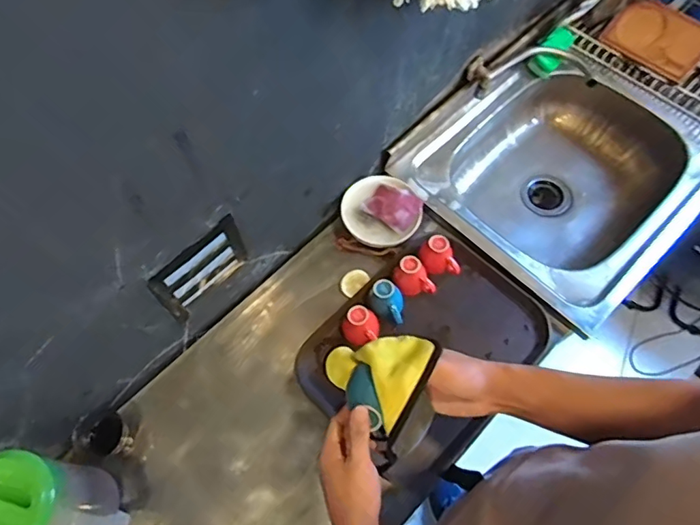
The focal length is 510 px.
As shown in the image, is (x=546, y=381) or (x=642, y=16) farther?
(x=642, y=16)

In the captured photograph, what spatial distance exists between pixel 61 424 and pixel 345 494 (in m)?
0.471

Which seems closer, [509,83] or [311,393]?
[311,393]

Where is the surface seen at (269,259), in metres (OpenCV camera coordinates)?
(-0.144, -0.006, 0.901)

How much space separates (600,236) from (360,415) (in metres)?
0.795

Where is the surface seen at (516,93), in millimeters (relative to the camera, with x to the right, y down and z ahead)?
(366, -371, 1127)

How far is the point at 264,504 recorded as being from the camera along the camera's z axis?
2.661 ft

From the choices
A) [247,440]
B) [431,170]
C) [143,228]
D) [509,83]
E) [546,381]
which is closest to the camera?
[546,381]

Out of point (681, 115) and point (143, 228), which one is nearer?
point (143, 228)

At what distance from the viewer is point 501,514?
0.414m

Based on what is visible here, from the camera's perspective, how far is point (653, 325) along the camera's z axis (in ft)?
5.445

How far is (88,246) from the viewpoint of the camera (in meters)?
0.550

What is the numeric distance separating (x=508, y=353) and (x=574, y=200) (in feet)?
1.465

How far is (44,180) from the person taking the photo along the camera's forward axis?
0.455 metres

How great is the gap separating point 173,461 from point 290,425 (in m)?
0.213

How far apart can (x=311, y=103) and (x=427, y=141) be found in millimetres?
385

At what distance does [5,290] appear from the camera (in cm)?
50.8

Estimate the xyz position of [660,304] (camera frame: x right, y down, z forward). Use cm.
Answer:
(99.2, 13.4, 165.6)

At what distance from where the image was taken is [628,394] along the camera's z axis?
0.516 m

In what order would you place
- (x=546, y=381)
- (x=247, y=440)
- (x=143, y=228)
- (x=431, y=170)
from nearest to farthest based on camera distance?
(x=546, y=381) < (x=143, y=228) < (x=247, y=440) < (x=431, y=170)

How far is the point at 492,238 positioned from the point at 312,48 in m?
0.504

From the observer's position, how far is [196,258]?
2.412ft

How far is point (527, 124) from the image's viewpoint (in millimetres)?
1203
